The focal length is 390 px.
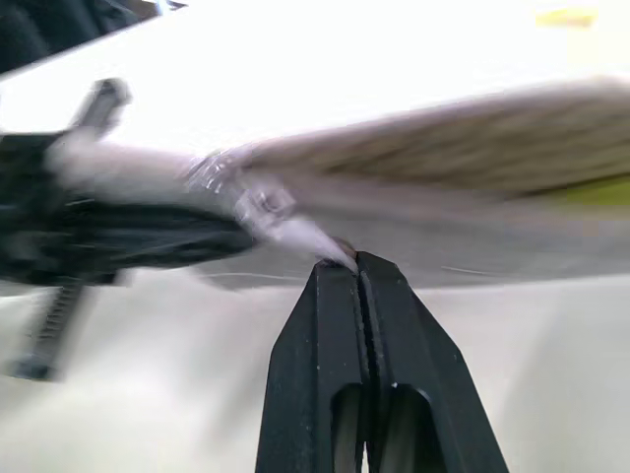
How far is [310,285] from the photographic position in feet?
0.251

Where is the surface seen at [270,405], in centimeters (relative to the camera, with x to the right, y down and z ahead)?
(-0.6, 2.5, 5.8)

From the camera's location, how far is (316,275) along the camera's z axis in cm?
7.8

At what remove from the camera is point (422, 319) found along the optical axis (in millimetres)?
68

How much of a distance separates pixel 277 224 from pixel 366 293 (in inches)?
0.92

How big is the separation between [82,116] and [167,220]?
0.054 m

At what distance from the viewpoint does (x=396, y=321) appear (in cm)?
6.7

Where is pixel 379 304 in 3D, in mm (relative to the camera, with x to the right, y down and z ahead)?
(12, 12, 70)

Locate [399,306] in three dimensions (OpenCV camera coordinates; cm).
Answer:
(1.6, 1.3, 7.0)

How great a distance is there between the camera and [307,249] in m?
0.083

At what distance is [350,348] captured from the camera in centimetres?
6.3

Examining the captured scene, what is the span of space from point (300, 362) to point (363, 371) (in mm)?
10

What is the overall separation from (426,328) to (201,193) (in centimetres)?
5.7

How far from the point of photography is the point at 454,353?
64mm

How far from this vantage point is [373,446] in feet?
0.210

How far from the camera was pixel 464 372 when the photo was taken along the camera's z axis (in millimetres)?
62

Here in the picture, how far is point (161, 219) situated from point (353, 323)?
0.057 metres
